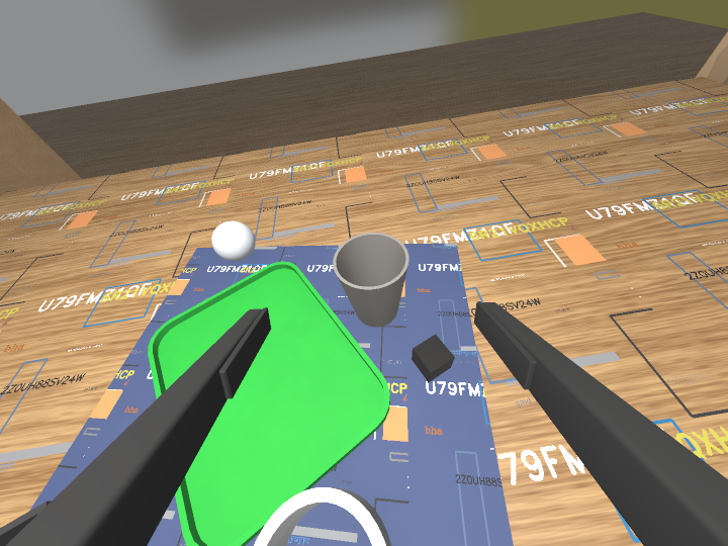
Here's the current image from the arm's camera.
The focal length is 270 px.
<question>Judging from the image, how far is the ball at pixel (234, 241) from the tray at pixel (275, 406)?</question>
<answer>About 22.1 centimetres apart.</answer>
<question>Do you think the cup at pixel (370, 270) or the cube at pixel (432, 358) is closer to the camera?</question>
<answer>The cube is in front.</answer>
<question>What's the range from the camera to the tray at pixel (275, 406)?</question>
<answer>Around 27.0 centimetres.</answer>
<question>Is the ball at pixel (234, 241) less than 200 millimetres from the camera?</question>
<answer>no</answer>
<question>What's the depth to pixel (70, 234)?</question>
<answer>That's 50.3 centimetres.</answer>
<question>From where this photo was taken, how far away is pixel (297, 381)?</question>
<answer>I'd estimate 28.3 centimetres.</answer>
